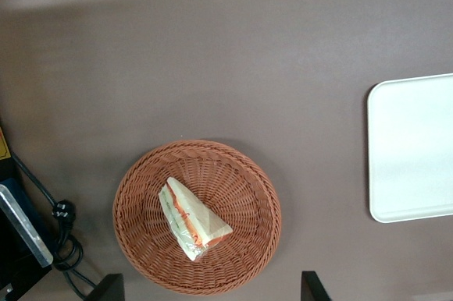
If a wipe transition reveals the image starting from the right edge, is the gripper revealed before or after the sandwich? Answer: before
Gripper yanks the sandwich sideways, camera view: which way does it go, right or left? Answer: right
